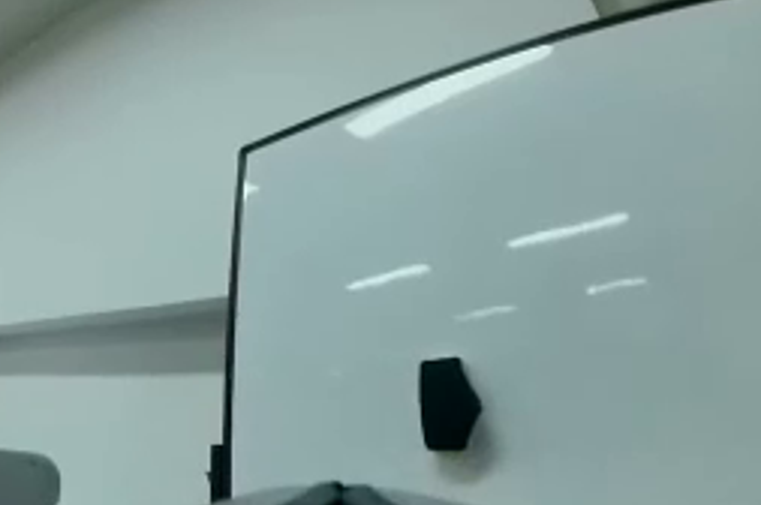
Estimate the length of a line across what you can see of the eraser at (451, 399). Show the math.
Physical size ~ 11.2 cm
Edges: (451, 359), (451, 452)
Apparent size = 452 - 359 = 93 px
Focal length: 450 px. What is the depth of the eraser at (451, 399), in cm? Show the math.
Depth = focal length * physical size / apparent size = 450 * 11.2 / 93 = 54.2 cm
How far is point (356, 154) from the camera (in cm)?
75.2
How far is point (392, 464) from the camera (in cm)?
56.6
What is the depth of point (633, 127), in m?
0.53
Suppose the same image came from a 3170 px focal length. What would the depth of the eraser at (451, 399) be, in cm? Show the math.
Depth = focal length * physical size / apparent size = 3170 * 11.2 / 93 = 381.8 cm
